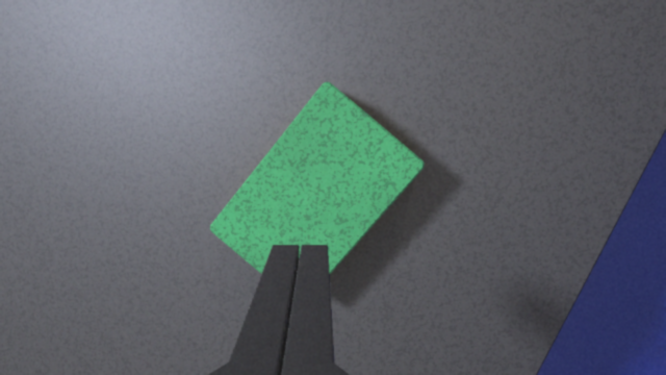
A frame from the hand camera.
point-to-point distance point x=346, y=117–the sponge @ x=318, y=183: 4.0 centimeters
the sponge @ x=318, y=183 camera distance: 23.7 centimeters
point x=277, y=228 z-depth: 24.3 centimeters
point x=154, y=349/point x=641, y=305 closer to camera: Point x=154, y=349
camera depth of point x=152, y=300: 30.0 centimeters
point x=623, y=263–point x=277, y=228 distance: 76.2 centimeters
point x=497, y=354 depth value: 27.7 centimeters
